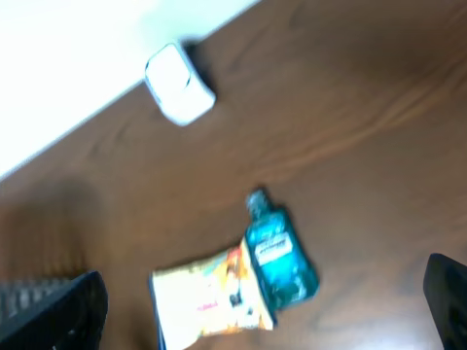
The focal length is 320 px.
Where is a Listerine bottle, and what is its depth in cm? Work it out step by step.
Location: (284, 271)
Edges: (250, 195), (297, 301)
Apparent size = sqrt((297 - 250)^2 + (301 - 195)^2) = 116 px
Real size: about 17.3 cm
Distance from the camera = focal length * real size / apparent size = 320 * 17.3 / 116 = 47.7 cm
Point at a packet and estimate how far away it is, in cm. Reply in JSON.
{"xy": [206, 296], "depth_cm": 49.0}
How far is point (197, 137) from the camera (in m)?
0.616
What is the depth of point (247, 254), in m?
0.489
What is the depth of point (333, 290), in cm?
45.8
